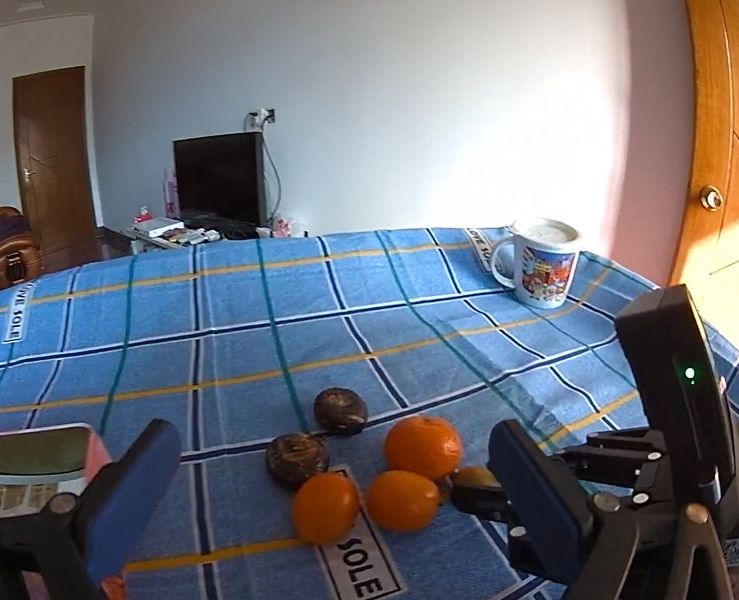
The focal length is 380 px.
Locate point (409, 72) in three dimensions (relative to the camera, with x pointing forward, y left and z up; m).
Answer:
(1.165, -0.161, 0.816)

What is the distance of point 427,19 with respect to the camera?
1039 mm

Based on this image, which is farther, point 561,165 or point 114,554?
point 561,165

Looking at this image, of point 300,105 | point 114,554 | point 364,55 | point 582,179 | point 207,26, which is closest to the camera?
point 114,554

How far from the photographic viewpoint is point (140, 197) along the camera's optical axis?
2.661 metres

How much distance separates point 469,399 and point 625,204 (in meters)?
1.017

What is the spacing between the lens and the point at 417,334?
375mm

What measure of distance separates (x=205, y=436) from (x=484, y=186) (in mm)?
1177

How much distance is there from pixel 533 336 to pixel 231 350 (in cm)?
31.4

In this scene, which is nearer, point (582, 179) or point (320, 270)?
point (320, 270)

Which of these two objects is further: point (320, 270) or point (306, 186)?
point (306, 186)

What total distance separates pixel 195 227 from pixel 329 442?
199.1cm

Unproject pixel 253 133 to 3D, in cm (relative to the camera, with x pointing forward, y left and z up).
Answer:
(143.6, 47.8, 71.8)

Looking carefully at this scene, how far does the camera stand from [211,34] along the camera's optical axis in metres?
1.610

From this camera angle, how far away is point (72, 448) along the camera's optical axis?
0.167 metres

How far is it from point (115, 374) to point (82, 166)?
14.347ft

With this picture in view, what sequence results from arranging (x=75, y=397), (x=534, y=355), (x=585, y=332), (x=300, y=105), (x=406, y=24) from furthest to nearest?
(x=300, y=105) → (x=406, y=24) → (x=585, y=332) → (x=534, y=355) → (x=75, y=397)

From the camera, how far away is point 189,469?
204 millimetres

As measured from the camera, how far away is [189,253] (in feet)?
1.323

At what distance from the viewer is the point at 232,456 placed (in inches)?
8.64

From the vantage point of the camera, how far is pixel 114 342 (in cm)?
31.5

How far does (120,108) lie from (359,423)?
361.3 cm

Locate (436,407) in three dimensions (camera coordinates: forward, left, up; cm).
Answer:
(27.9, -5.3, -8.3)
